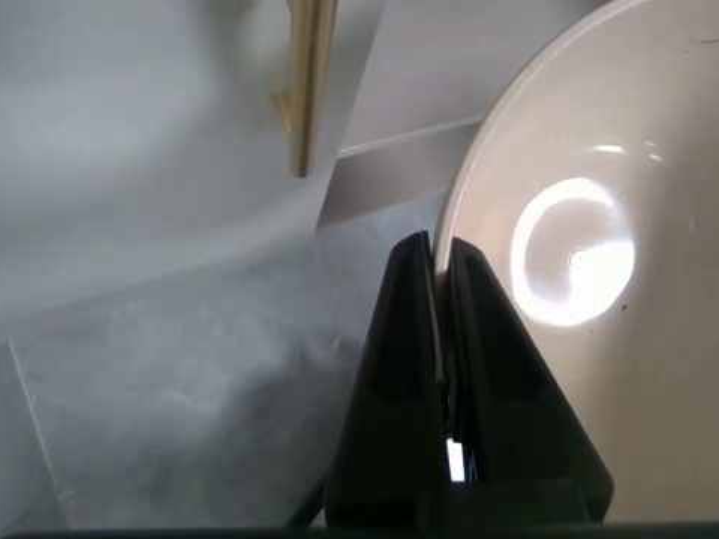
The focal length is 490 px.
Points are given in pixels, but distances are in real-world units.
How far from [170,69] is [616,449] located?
0.20 meters

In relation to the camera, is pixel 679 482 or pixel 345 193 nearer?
pixel 679 482

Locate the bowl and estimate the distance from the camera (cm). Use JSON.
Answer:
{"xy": [671, 255], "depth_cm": 15.5}

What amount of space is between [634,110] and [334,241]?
635 mm

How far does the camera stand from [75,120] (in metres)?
0.19

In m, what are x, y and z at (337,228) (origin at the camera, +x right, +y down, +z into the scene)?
(-0.031, -0.063, 0.763)

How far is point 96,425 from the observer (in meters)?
0.69

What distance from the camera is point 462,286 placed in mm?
92

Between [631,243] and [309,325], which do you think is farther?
[309,325]

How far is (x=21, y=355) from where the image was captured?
663mm

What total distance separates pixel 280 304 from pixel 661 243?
0.63 meters

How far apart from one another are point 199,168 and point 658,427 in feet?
0.80

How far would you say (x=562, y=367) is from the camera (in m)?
0.16

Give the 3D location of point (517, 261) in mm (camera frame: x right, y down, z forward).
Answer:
(51, -3, 155)

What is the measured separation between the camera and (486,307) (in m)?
0.09

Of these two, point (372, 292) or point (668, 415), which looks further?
point (372, 292)

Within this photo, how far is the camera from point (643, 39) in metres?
0.12

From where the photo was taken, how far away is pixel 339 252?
0.76 m
